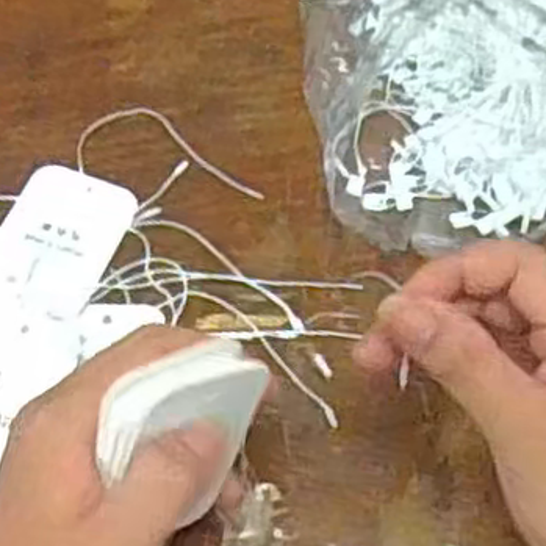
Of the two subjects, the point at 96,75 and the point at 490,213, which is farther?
the point at 96,75

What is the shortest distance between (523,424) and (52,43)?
0.31 meters

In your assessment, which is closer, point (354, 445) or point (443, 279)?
point (443, 279)

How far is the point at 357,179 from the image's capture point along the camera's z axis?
17.79 inches

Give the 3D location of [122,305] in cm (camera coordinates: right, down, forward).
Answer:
(-6.3, 1.4, 43.2)

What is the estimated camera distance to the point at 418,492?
0.39 meters

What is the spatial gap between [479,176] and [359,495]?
147 mm

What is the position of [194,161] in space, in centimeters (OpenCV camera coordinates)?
(-3.6, -5.1, 46.6)

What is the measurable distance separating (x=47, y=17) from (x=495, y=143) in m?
0.23

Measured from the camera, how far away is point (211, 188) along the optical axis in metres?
0.46

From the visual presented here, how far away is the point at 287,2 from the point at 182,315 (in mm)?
181

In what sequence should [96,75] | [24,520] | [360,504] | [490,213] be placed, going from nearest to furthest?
[24,520] < [360,504] < [490,213] < [96,75]

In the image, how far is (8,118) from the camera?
48.4cm

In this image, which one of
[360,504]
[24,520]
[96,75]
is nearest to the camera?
[24,520]

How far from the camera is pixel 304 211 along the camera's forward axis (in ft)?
1.48

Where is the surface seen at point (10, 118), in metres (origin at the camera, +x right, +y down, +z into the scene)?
(-0.125, -0.073, 0.484)

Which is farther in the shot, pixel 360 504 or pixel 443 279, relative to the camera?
pixel 360 504

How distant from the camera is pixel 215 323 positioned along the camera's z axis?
0.43 meters

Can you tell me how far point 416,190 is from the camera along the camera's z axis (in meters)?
0.45

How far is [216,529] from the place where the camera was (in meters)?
0.39

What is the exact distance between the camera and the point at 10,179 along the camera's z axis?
460mm

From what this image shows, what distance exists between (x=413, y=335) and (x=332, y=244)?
0.438 ft

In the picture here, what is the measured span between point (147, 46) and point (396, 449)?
0.773 ft
